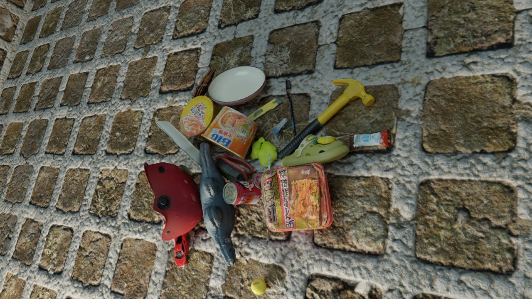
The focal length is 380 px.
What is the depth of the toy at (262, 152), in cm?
112.5
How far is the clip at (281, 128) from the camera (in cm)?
112.6
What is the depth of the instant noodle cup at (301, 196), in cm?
97.6
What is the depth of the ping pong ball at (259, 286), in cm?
99.7
